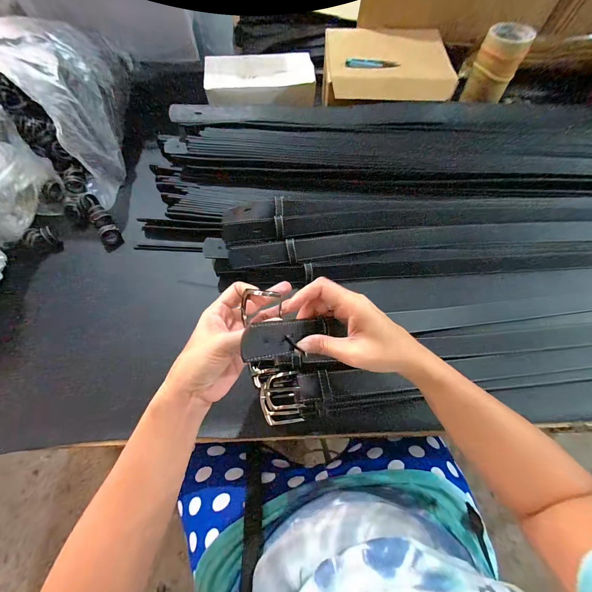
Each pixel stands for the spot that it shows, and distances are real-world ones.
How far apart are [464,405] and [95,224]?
2.008ft

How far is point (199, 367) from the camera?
0.245 meters

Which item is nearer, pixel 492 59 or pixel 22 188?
pixel 22 188

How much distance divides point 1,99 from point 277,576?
74.0 centimetres

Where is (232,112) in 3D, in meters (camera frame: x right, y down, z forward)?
(-0.114, -0.331, 0.492)

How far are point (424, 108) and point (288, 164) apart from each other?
0.277 metres

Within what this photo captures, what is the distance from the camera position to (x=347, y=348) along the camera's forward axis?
25.7 cm

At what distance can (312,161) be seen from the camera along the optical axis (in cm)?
56.0

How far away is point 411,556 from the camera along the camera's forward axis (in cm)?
25.4

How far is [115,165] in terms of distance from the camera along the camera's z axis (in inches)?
19.78

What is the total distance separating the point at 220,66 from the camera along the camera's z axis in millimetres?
571

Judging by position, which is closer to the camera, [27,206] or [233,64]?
[27,206]

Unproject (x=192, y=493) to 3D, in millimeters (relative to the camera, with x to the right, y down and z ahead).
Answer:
(-154, 293, 404)

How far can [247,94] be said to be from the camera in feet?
1.812

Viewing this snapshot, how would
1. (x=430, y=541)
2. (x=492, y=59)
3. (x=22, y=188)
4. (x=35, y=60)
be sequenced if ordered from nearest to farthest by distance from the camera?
(x=430, y=541) → (x=35, y=60) → (x=22, y=188) → (x=492, y=59)

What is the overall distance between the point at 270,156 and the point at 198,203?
17.4 centimetres

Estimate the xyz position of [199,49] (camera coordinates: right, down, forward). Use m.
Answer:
(-0.218, -0.557, 0.616)

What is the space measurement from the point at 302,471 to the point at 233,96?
2.302ft

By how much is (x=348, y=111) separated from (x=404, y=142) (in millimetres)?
139

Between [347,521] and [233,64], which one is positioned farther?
[233,64]

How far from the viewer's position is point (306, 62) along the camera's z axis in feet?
1.883

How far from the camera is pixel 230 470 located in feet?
1.377

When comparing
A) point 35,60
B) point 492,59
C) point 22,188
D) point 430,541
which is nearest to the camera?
point 430,541
